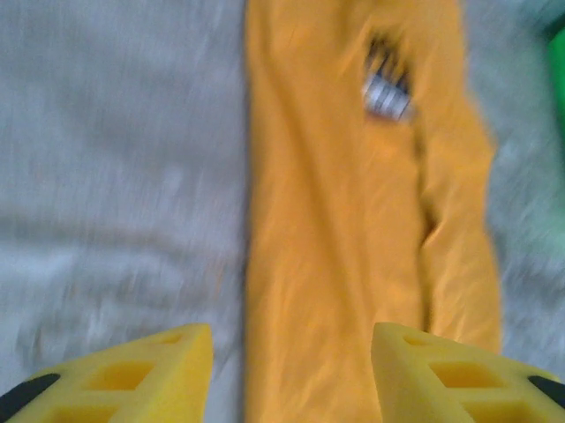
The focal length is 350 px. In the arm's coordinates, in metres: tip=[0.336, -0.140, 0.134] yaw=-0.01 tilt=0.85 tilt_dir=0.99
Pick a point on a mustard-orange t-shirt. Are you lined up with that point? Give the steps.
Mustard-orange t-shirt: pixel (353, 247)
Spot straight below the gripper: (179, 318)
Error right in the image ≈ 0.127 m
Error up in the image ≈ 0.049 m
Image right, in the arm's axes = (cos(yaw), sin(yaw)) = (cos(-0.01), sin(-0.01)) = (1.000, -0.010)
Image up, in the arm's axes = (-sin(yaw), cos(yaw)) = (0.010, 1.000)
Move = error right × image right + error up × image up = 0.127 × (1.000, -0.010) + 0.049 × (0.010, 1.000) = (0.127, 0.048) m
Goal = tip + move = (0.336, -0.140) + (0.127, 0.048) = (0.463, -0.092) m
Distance to move = √(0.127² + 0.048²) = 0.136 m
Lined up (within 0.02 m)? 0.136 ≥ 0.02, so no
